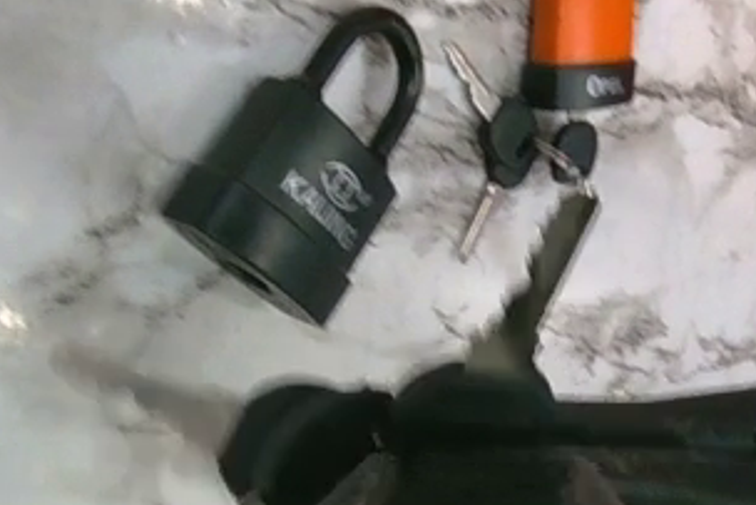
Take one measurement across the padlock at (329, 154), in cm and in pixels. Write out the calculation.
True span ≈ 5.0 cm
Edges: (247, 97), (391, 198)
Apparent span = √((391 − 247)² + (198 − 97)²) = 176 px
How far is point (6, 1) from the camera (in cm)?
20.9
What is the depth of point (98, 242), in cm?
24.6
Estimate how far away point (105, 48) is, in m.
0.229
